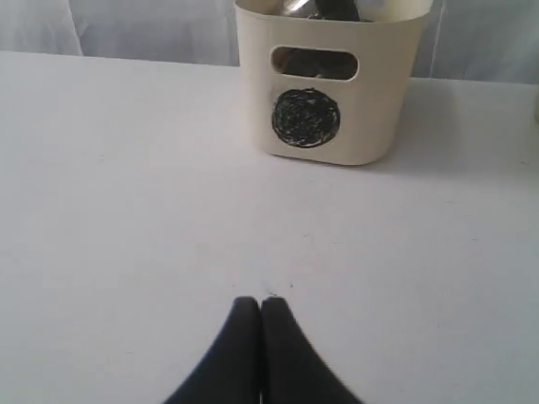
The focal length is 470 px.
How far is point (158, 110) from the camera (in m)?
0.620
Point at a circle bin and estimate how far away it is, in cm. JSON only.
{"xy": [306, 118], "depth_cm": 45.3}
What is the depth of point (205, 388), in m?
0.076
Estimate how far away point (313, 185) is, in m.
0.468
